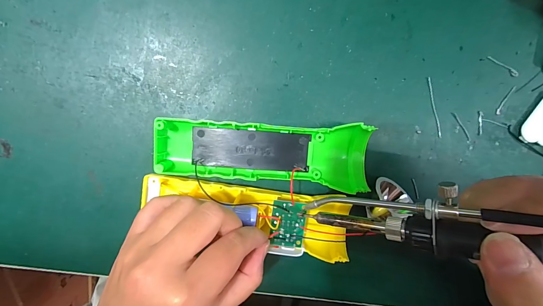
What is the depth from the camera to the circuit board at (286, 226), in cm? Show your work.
Edge pixels: (288, 201), (288, 247)
Actual size parallel to the image plane ≈ 3.4 cm
Apparent size = 247 − 201 = 46 px
Focal length ≈ 280 px
Distance = focal length × actual size ÷ apparent size = 280 × 3.4 ÷ 46 = 20.7 cm
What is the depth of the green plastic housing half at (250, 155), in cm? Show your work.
Edge pixels: (153, 149), (365, 158)
Actual size parallel to the image plane ≈ 16.6 cm
Apparent size = √((365 − 153)² + (158 − 149)²) = 212 px
Distance = focal length × actual size ÷ apparent size = 280 × 16.6 ÷ 212 = 21.9 cm
